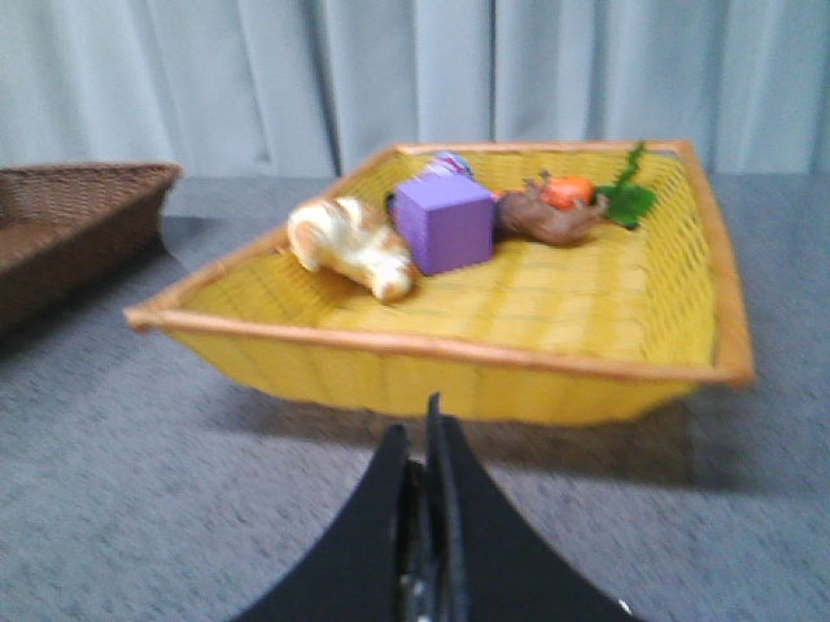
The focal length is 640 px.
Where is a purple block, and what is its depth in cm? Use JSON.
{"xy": [445, 214], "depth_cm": 48.1}
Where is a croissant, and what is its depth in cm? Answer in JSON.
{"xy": [341, 233], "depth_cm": 45.2}
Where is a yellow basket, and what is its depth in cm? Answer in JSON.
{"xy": [598, 331], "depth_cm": 40.6}
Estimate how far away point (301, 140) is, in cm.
78.0
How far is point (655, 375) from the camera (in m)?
0.261
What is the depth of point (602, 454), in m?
0.323
